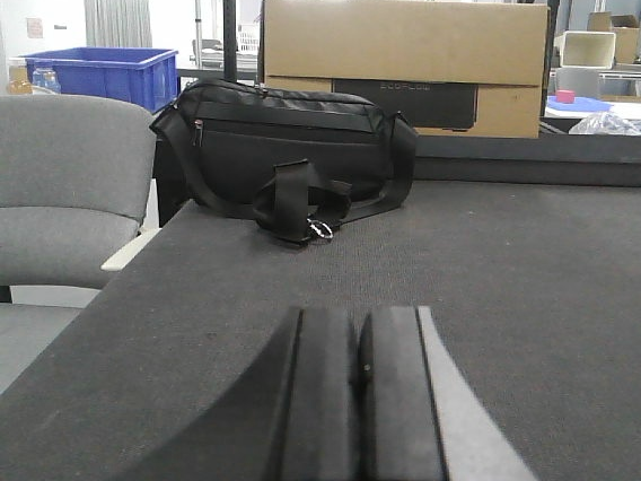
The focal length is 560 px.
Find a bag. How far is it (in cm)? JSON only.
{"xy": [244, 173], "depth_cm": 74.6}
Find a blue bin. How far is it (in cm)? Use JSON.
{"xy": [133, 75], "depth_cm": 139.5}
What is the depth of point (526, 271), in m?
0.57
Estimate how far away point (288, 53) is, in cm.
87.9
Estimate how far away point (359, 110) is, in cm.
78.3
